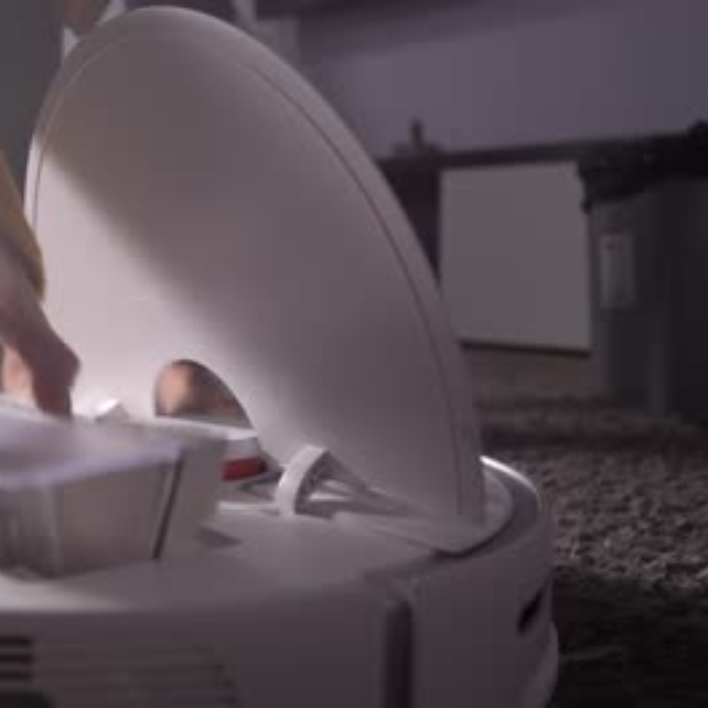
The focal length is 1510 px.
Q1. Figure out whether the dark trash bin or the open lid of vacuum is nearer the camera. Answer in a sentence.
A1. Between the dark trash bin and the open lid of vacuum, the nearer to the camera turns out to be the open lid of vacuum.

